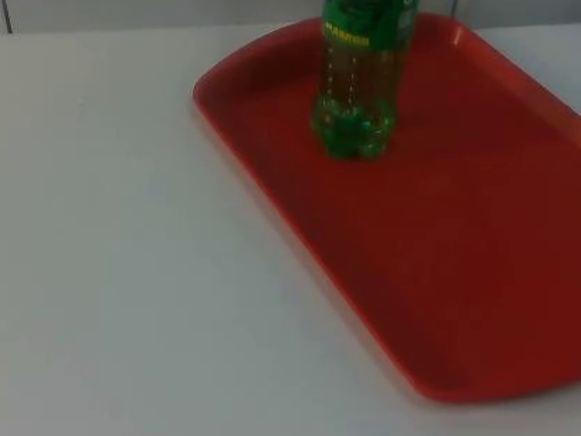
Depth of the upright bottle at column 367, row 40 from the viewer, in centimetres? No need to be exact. 57 centimetres.
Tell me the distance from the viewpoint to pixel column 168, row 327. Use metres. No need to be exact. Estimated at 0.52 metres.
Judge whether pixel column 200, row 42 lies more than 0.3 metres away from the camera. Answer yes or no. Yes.
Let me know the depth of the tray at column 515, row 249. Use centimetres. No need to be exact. I'd say 58 centimetres.
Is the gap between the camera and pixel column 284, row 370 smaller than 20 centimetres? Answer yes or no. No.
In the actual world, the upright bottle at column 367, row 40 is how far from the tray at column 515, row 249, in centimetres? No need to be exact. Roughly 17 centimetres.
